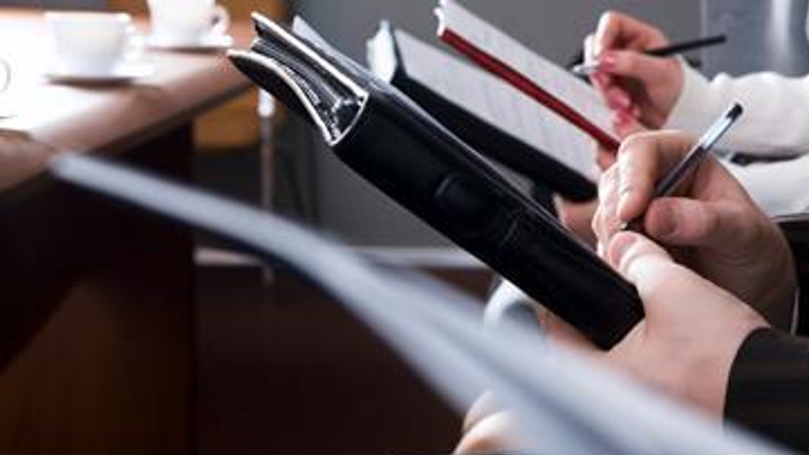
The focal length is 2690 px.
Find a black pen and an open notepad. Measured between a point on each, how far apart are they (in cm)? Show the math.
Black pen: at (657, 52), depth: about 215.8 cm
Open notepad: at (487, 113), depth: about 185.7 cm
Gap across the image: about 14.9 cm
Depth gap = 215.8 - 185.7 = 30.1 cm
Total distance = sqrt(gap across the image^2 + depth gap^2) = sqrt(14.9^2 + 30.1^2) = 33.6 cm
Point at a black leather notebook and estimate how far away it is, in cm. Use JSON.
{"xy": [440, 180], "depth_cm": 125.0}
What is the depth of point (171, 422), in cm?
271.4
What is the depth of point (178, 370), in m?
2.691
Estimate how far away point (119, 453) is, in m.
2.728
